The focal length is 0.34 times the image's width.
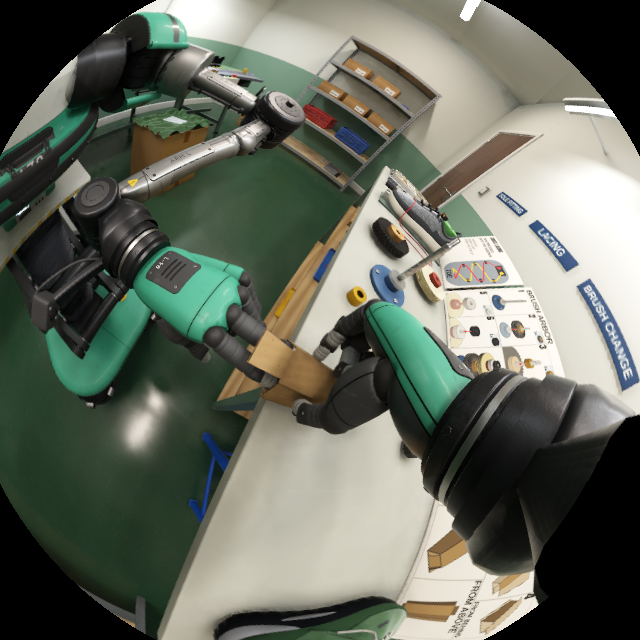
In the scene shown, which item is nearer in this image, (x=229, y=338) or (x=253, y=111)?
(x=229, y=338)

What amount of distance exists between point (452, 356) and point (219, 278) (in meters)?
0.16

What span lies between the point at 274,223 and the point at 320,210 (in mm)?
659

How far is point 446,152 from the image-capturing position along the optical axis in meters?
1.85

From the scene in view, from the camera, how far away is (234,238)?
126.3cm

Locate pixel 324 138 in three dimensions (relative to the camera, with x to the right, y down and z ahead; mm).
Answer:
(62, -2498, 2250)

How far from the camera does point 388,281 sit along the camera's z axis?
362mm

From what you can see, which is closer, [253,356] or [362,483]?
[253,356]

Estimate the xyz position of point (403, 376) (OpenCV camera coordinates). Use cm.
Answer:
(3.4, 2.3, 8.1)

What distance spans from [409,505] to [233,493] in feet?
0.86

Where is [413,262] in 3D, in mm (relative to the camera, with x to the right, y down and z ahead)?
(247, -152, 524)

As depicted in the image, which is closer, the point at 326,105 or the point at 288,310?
the point at 288,310

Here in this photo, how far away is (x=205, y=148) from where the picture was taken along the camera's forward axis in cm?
17.9

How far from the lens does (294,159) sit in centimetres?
219.0

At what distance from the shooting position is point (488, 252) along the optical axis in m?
0.61

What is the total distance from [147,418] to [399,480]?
963mm

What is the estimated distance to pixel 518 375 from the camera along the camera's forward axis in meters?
0.05

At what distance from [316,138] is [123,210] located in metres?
3.26

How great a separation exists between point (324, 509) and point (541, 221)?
3.703 feet

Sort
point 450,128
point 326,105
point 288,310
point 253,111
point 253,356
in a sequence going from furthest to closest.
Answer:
1. point 326,105
2. point 450,128
3. point 288,310
4. point 253,111
5. point 253,356

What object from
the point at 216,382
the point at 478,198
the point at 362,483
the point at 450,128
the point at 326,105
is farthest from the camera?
the point at 326,105

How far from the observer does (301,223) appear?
170.3cm

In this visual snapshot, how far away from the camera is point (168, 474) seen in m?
0.59
